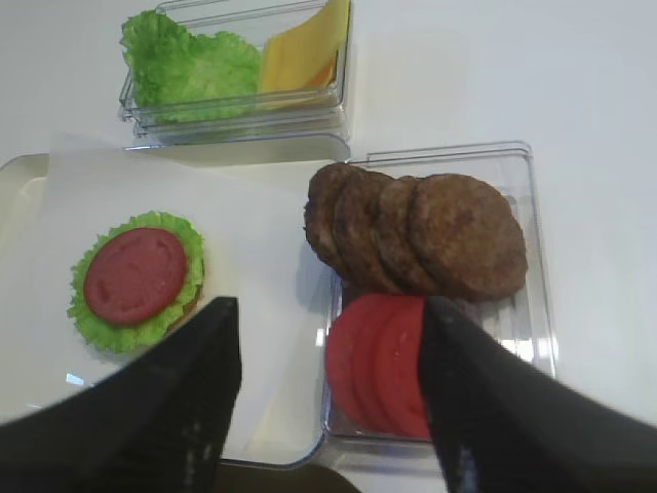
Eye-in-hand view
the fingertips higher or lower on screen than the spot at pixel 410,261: lower
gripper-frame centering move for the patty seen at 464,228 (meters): right 0.091 / down 0.053
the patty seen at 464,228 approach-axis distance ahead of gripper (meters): 0.207
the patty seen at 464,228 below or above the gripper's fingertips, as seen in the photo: above
